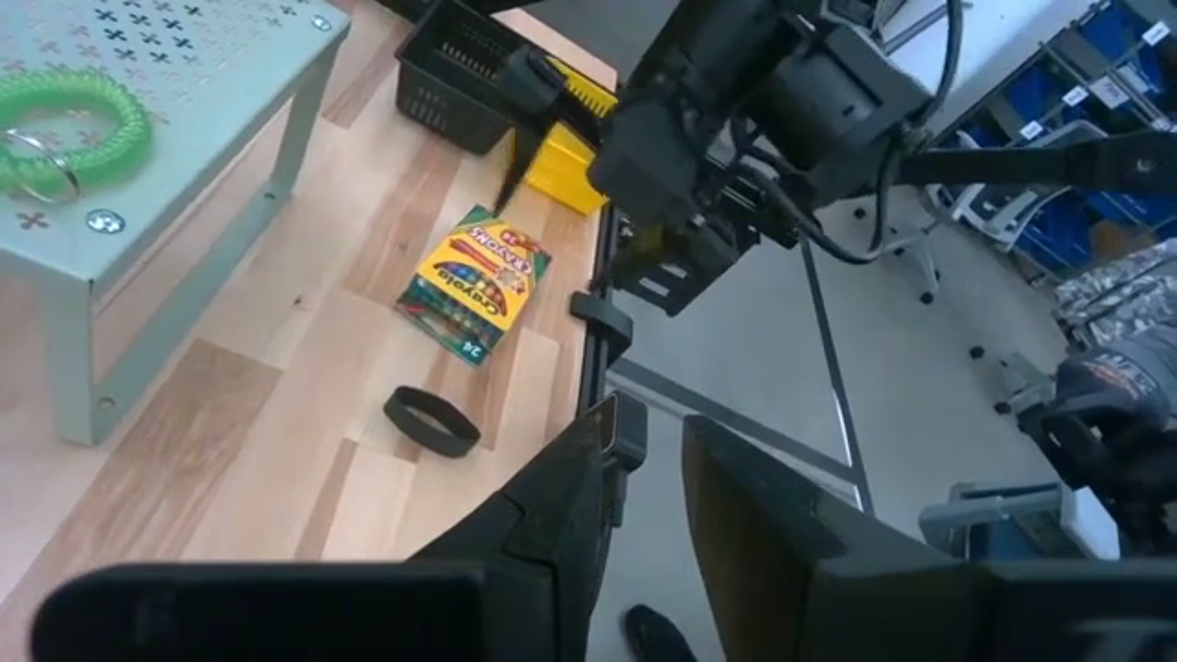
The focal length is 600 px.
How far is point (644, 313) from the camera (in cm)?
199.8
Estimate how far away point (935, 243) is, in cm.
391.2
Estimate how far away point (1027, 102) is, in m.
3.90
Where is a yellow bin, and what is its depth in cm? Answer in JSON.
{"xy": [558, 175], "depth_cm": 54.2}
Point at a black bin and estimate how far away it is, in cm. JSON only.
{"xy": [455, 52], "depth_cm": 60.8}
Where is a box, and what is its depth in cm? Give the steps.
Location: (475, 278)
Endpoints: (433, 250), (518, 315)
Span in the image = sqrt((518 - 433)^2 + (315 - 250)^2) = 107 px
Physical span: about 7.3 cm
Depth = focal length * physical span / span in the image = 600 * 7.3 / 107 = 40.9 cm
